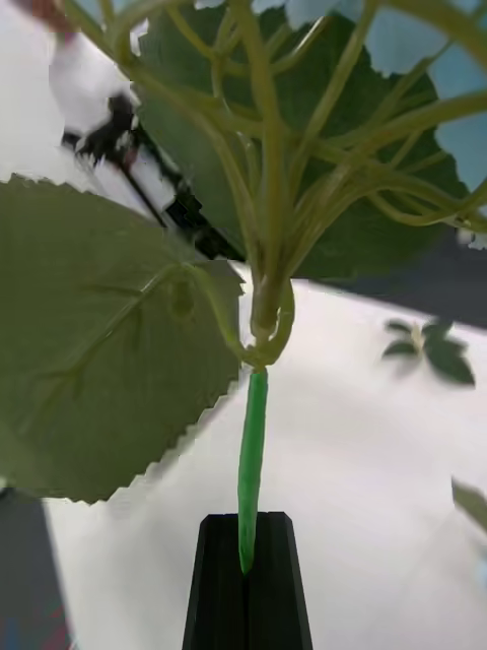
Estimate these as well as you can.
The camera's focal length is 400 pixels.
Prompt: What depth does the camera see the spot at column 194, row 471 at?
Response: 676 mm

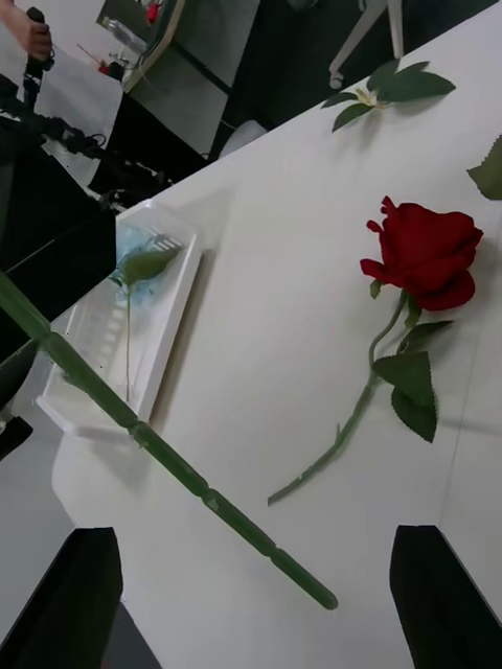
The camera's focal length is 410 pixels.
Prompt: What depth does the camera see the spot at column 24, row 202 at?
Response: 127 mm

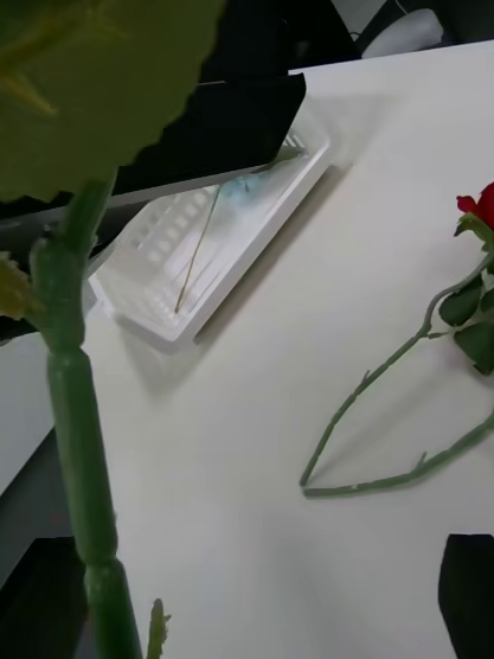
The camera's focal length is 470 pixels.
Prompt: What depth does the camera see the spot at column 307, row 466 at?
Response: 397 mm

